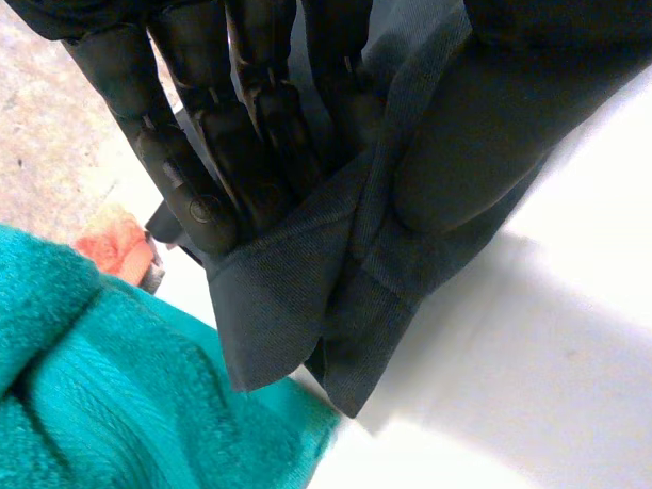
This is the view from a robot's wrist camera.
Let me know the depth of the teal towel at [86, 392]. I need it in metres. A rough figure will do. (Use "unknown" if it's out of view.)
Around 0.17 metres.
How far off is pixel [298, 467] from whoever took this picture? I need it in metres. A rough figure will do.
That's 0.14 metres.
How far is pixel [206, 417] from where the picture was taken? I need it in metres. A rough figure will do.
Pixel [206, 417] sits about 0.17 metres away.
